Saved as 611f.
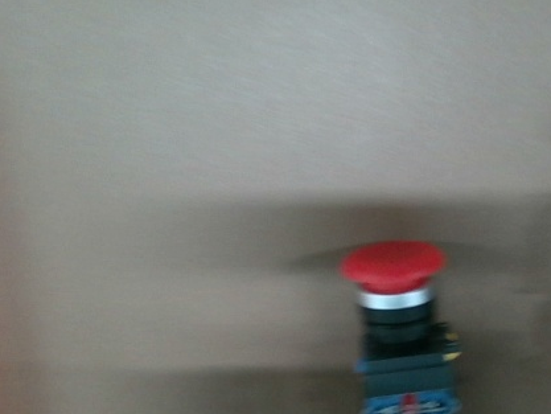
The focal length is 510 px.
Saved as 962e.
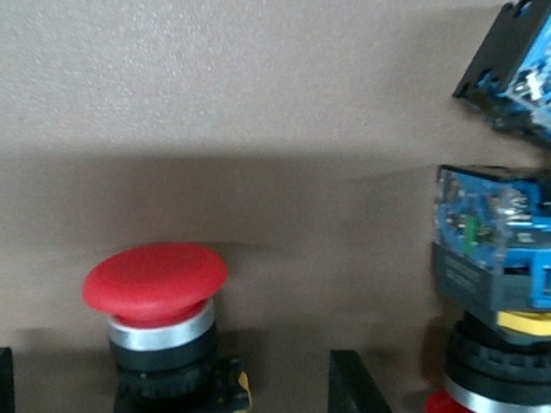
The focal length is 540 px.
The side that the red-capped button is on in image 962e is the left.
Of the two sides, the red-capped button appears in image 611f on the right.
